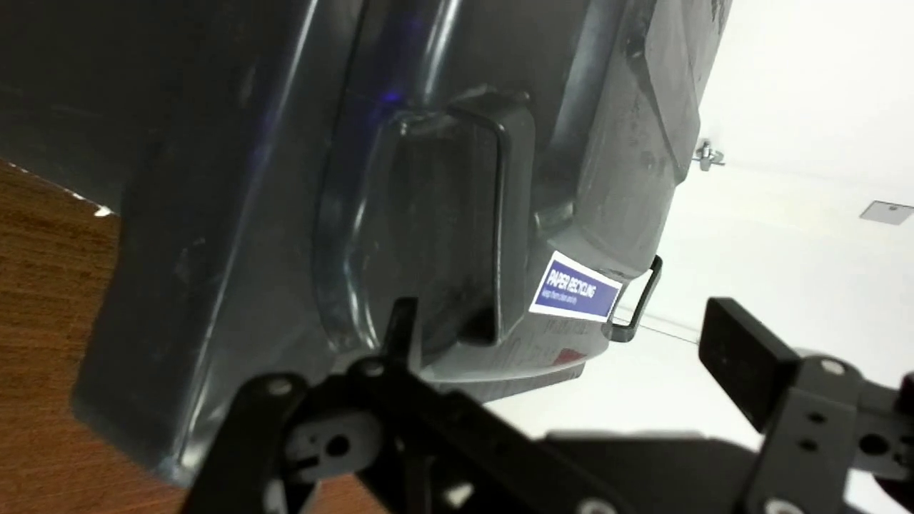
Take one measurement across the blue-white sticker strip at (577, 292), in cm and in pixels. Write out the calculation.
Physical size: about 3.3 cm
Edges: (567, 317), (588, 269)
Apparent size = sqrt((588 - 567)^2 + (317 - 269)^2) = 52 px
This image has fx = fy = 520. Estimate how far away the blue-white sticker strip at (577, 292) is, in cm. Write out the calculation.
Distance from the camera = focal length * physical size / apparent size = 520 * 3.3 / 52 = 33.0 cm
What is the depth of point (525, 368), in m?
0.30
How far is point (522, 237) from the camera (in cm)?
20.6
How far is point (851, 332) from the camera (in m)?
2.11
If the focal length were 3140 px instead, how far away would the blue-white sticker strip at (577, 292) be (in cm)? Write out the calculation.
Distance from the camera = focal length * physical size / apparent size = 3140 * 3.3 / 52 = 199.3 cm
